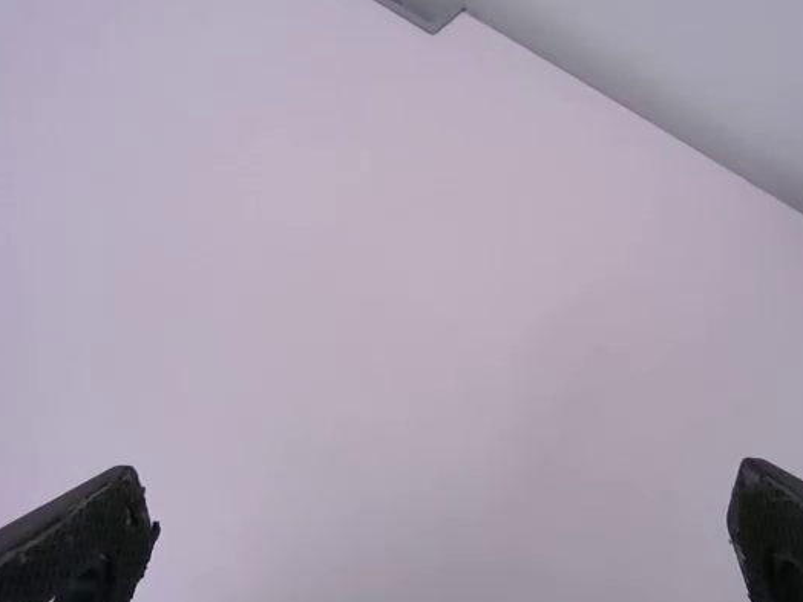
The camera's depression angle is 63°.
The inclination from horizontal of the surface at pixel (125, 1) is 0°.
